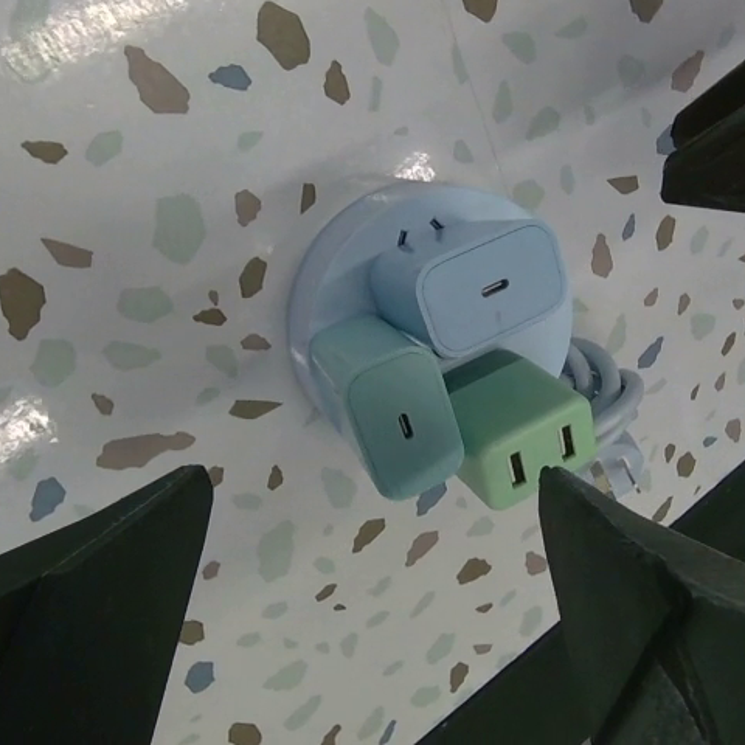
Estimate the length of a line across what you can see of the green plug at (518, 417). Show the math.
Actual span ≈ 3.7 cm
Edge pixels: (464, 448), (572, 389)
Span in pixels = √((572 - 464)² + (448 - 389)²) = 123 px
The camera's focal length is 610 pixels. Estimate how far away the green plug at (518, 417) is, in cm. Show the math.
Depth = focal length × actual span / span in pixels = 610 × 3.7 / 123 = 18.3 cm
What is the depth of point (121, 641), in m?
0.10
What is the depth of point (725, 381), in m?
0.34
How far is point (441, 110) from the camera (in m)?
0.21
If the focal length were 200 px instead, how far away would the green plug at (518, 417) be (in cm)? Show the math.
Depth = focal length × actual span / span in pixels = 200 × 3.7 / 123 = 6.0 cm
